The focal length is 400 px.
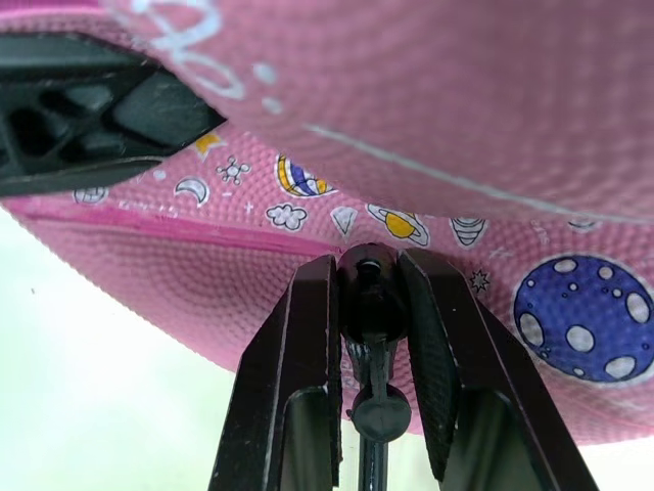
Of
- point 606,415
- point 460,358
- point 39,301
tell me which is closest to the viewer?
point 460,358

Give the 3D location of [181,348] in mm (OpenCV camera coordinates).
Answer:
(-42, 31, 116)

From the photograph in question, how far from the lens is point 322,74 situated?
6.3 centimetres

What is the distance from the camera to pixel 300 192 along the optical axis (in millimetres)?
97

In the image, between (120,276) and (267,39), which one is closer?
(267,39)

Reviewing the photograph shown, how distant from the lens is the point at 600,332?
0.259 ft

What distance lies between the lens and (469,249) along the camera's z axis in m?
0.092

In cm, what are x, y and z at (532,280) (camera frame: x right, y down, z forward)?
(4.4, 0.8, 8.5)

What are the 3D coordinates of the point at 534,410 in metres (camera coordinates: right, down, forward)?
(0.030, 0.024, 0.057)

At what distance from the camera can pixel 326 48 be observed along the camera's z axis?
6.2 centimetres

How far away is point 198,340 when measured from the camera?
0.104m

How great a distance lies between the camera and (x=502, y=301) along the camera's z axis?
8.9 cm

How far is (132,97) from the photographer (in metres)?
0.065

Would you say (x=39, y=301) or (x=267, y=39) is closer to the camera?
(x=267, y=39)

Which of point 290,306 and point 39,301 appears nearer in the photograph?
point 290,306

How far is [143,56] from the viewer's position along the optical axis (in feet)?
0.206

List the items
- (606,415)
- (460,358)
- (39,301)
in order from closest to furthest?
(460,358)
(606,415)
(39,301)

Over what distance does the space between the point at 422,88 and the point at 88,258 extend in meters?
0.080

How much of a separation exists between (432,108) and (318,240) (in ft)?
0.157

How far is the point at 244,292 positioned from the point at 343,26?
0.209ft

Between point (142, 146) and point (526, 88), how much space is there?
63 mm

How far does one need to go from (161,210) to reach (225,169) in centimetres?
1.7
